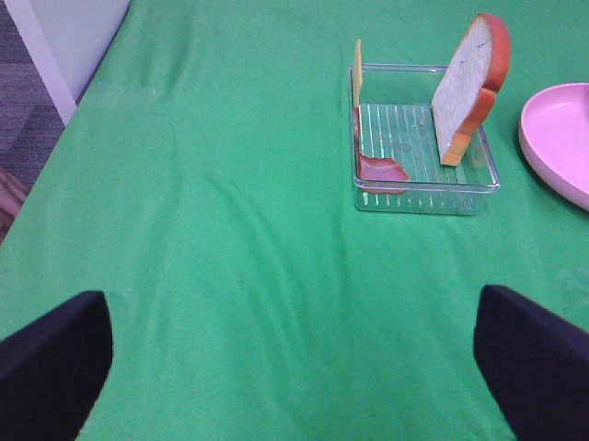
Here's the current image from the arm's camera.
- the surface at [91, 283] distance to camera: 40.2 cm
- nearest to cam (the surface at [260, 277]|the surface at [128, 180]): the surface at [260, 277]
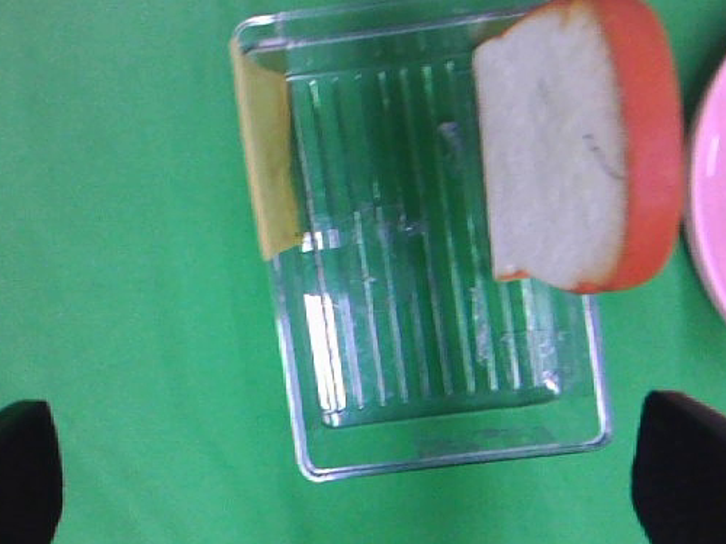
- the surface at [112, 341] distance to camera: 34.9 cm
- nearest to cam (the surface at [593, 126]|the surface at [154, 209]): the surface at [593, 126]
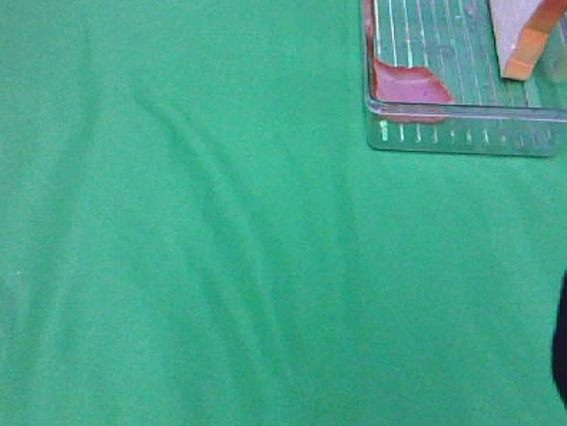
- the surface at [362, 314] distance to camera: 39.5 cm
- nearest to cam (the surface at [192, 93]|the surface at [321, 273]): the surface at [321, 273]
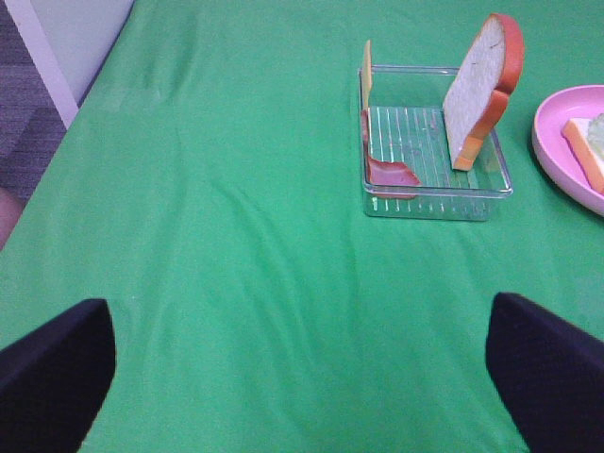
- the surface at [266, 139] distance to camera: 53.0 cm
- nearest to cam (the surface at [474, 154]|the surface at [338, 310]): the surface at [338, 310]
